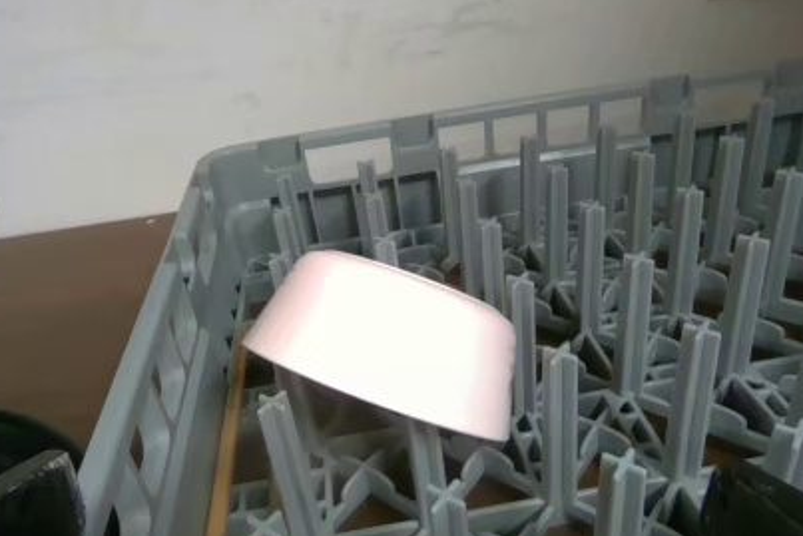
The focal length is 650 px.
fingers to the pale pink bowl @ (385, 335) forward along the tool axis: 12.9 cm.
